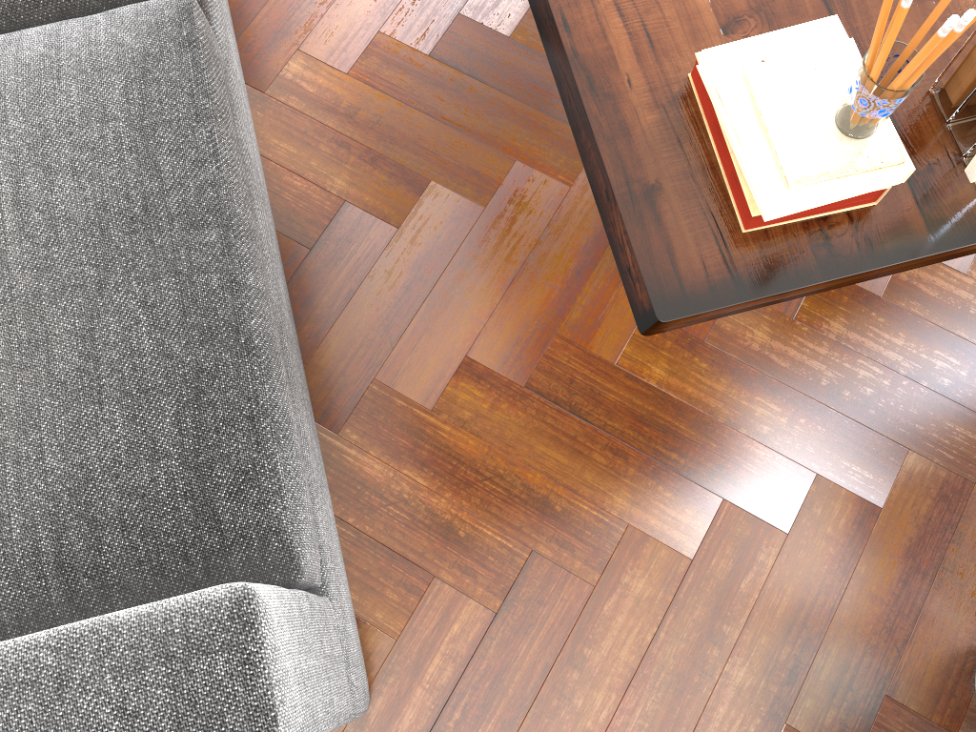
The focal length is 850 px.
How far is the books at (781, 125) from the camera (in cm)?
93.3
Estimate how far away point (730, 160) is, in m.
0.95
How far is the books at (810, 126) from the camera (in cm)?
91.2
